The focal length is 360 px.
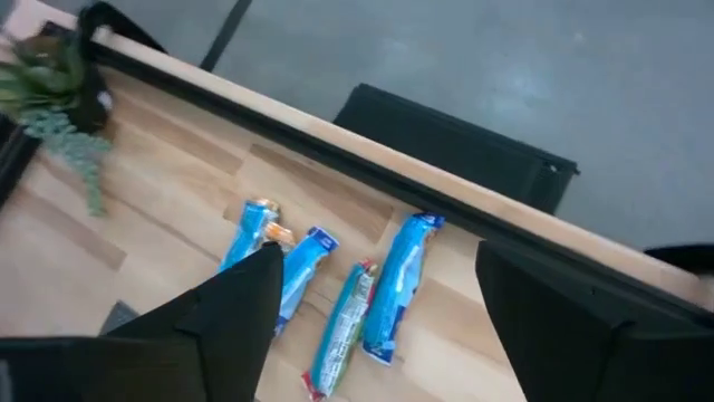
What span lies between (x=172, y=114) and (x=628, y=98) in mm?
1266

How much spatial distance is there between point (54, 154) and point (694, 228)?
4.674ft

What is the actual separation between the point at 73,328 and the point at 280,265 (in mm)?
436

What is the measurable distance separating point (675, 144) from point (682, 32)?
365mm

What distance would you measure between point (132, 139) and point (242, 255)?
8.65 inches

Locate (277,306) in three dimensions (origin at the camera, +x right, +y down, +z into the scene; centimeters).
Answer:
(-2.1, 2.9, 10.0)

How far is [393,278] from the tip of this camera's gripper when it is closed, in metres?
0.210

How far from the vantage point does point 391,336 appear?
30.4 centimetres

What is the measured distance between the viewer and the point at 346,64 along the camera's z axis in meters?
1.331

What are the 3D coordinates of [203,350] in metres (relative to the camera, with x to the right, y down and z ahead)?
(-0.024, 0.024, 0.058)

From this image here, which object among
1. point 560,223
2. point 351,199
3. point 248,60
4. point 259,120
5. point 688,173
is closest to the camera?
point 560,223

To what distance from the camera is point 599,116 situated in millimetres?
1107

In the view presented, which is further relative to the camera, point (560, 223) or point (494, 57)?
point (494, 57)

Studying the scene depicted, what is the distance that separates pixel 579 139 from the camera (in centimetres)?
110.5

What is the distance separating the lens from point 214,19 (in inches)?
59.44

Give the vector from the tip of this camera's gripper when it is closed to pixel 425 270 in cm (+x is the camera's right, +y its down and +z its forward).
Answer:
(5.4, 4.7, 22.1)

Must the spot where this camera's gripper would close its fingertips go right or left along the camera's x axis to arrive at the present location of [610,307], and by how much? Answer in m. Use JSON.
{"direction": "right", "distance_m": 0.038}

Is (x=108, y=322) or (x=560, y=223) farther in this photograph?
(x=108, y=322)

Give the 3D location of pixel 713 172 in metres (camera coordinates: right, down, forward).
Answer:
(1.004, -0.073, 1.009)

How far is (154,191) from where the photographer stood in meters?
0.412

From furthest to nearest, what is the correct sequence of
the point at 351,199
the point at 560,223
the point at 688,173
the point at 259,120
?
the point at 688,173, the point at 259,120, the point at 351,199, the point at 560,223

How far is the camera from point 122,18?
1.549 feet

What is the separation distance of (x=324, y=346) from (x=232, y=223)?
0.158m

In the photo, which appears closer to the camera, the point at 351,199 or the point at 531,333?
the point at 531,333

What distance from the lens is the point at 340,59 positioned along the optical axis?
1.340 metres

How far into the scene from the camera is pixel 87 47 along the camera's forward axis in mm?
432

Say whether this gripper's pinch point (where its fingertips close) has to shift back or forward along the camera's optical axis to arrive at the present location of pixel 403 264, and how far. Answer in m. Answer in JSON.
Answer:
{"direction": "forward", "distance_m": 0.203}
